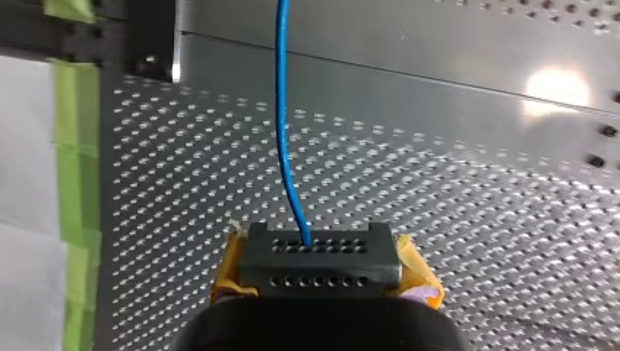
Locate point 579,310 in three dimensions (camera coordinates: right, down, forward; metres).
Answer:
(0.284, 0.130, 0.468)

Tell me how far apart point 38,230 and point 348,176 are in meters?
0.381

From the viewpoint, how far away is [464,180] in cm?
44.2

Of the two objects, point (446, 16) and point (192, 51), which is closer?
point (446, 16)

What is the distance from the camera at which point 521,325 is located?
48.3cm

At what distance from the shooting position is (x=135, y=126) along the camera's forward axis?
0.471 meters

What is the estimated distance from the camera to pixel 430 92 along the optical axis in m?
0.419

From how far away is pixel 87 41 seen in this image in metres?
0.448

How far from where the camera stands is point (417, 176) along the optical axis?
0.447m

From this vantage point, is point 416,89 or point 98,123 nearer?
point 416,89

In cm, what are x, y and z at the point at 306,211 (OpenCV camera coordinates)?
(-0.6, 2.5, 47.6)

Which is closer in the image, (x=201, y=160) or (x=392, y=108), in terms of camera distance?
(x=392, y=108)

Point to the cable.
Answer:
[284, 132]

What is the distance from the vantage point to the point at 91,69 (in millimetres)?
457

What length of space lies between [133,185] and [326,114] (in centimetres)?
23.3

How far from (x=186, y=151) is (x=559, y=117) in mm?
371

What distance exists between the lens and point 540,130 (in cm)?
41.7

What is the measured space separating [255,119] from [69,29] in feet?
0.680
